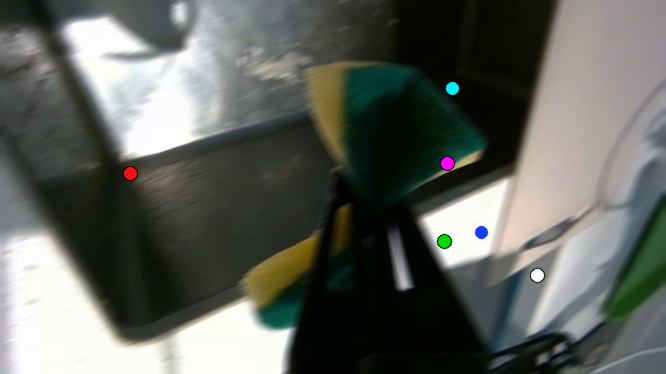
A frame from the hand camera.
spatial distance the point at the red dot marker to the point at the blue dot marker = 355 millimeters.
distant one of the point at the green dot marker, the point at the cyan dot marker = The point at the cyan dot marker.
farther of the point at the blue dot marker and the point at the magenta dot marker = The point at the blue dot marker.
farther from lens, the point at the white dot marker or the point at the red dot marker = The point at the white dot marker.
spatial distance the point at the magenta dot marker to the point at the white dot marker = 556 millimeters.
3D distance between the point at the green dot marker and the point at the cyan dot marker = 279 millimeters.
